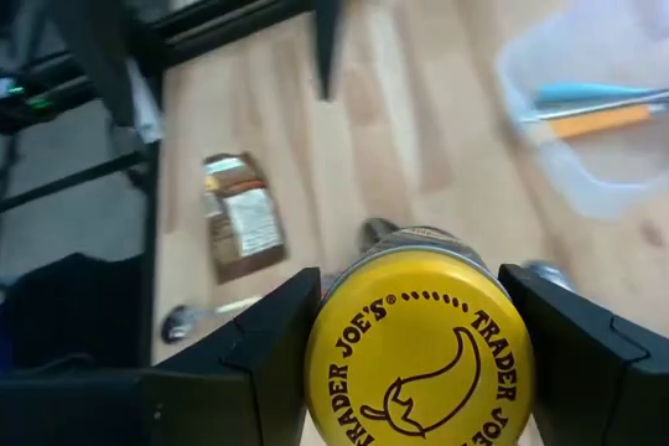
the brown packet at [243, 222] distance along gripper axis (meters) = 0.269
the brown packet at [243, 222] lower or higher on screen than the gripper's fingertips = higher
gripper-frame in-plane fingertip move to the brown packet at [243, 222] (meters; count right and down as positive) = (-0.143, 0.083)
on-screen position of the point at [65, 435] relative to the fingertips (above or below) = below
